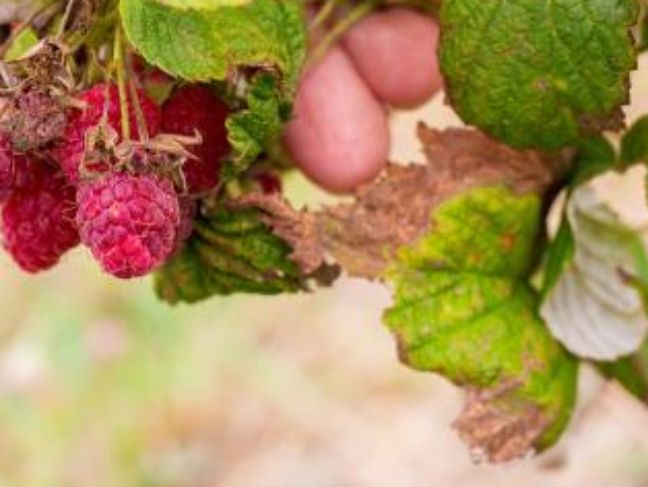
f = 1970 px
How wide does the red raspberry @ (128, 221) measure, in m?
=> 0.017 m
How far is the raspberry cluster from me, looking through this camera, in m?
=> 0.330 m
Say the depth of the pink raspberry @ (40, 221). Report lengths in m.
=> 0.349 m
